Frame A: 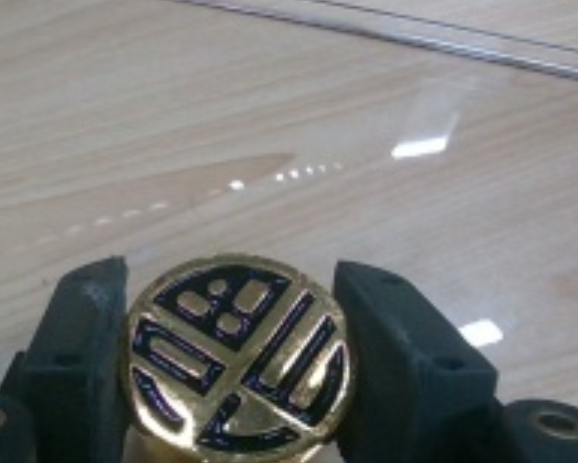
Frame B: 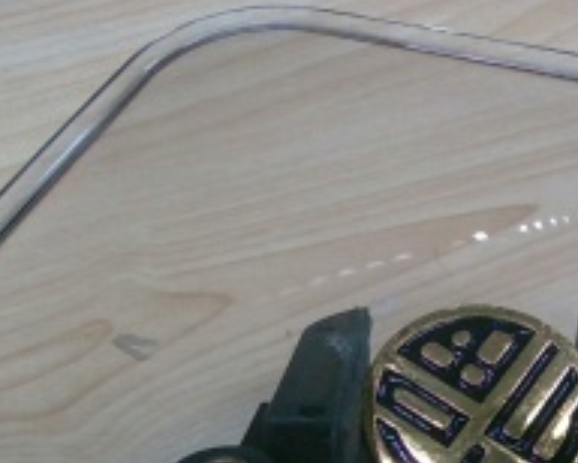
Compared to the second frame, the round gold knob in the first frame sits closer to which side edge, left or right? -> left
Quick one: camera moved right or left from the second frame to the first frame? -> right
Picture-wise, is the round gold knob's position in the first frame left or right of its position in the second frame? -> left
